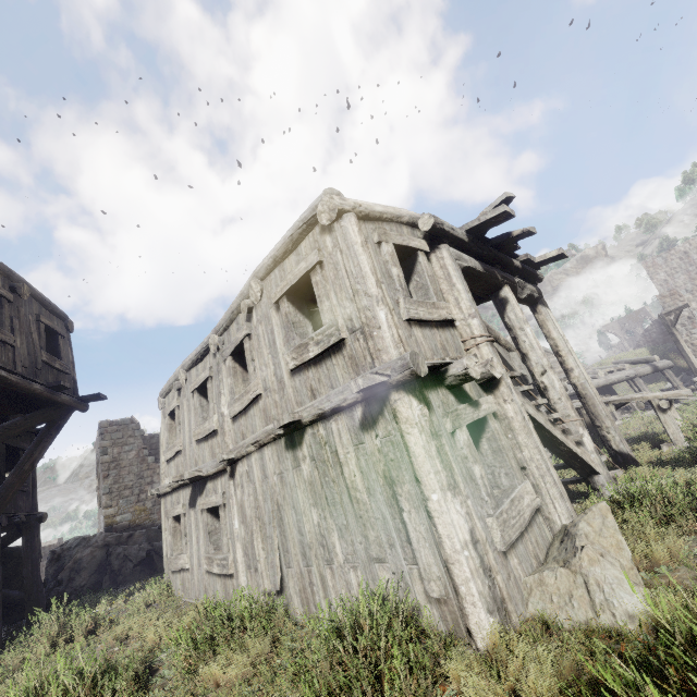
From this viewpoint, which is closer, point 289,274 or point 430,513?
point 430,513

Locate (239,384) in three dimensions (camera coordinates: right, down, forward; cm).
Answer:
(-222, 74, 708)

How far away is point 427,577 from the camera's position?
138 inches

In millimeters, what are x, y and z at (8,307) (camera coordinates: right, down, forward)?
(-8316, -998, 8516)

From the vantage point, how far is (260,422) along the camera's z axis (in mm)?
6168

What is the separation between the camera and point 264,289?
6.29 meters

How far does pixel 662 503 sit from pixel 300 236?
20.6 ft

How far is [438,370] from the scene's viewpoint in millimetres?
4637

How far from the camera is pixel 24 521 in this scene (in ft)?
35.0

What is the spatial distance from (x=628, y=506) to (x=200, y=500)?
25.5ft

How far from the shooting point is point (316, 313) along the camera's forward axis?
8695 mm

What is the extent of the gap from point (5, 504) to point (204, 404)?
648 centimetres

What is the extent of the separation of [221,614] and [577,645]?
180 inches

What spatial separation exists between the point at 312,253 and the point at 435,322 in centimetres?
211

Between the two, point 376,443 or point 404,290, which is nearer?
point 376,443

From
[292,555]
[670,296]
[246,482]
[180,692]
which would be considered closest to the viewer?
[180,692]

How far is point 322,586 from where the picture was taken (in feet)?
15.4

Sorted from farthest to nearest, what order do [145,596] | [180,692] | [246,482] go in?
1. [145,596]
2. [246,482]
3. [180,692]

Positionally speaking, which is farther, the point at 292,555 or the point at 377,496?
the point at 292,555

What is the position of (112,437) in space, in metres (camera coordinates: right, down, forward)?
(-13.75, 5.18, 20.33)

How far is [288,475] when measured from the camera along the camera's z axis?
5387 millimetres

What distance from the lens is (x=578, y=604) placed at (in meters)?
3.18

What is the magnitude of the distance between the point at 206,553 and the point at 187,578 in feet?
4.91
